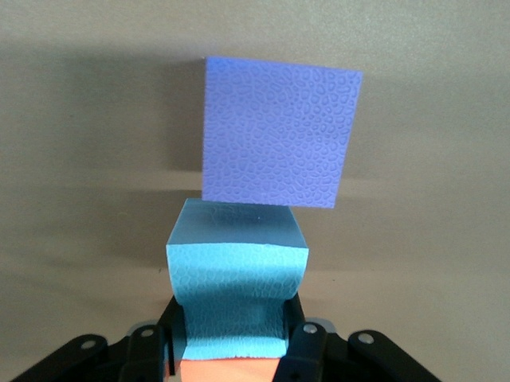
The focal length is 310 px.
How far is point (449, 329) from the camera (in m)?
0.27
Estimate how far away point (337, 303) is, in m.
0.25
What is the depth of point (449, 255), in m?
0.23
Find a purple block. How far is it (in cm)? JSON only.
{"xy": [279, 131], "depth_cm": 12.3}
